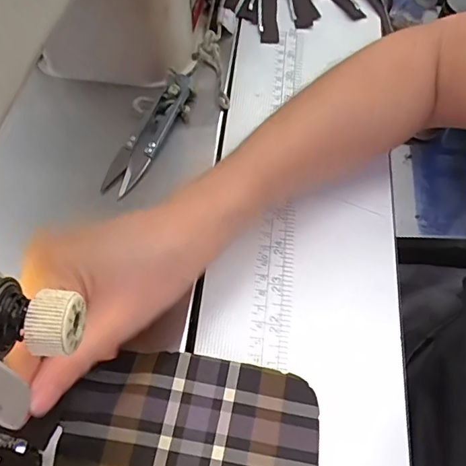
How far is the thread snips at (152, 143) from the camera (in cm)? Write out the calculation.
Edge pixels: (187, 74), (104, 192)
True size ≈ 9.9 cm
Size in the image = √((187 − 104)² + (192 − 74)²) = 144 px
Focal length ≈ 480 px
Depth = focal length × true size ÷ size in the image = 480 × 9.9 ÷ 144 = 33.0 cm
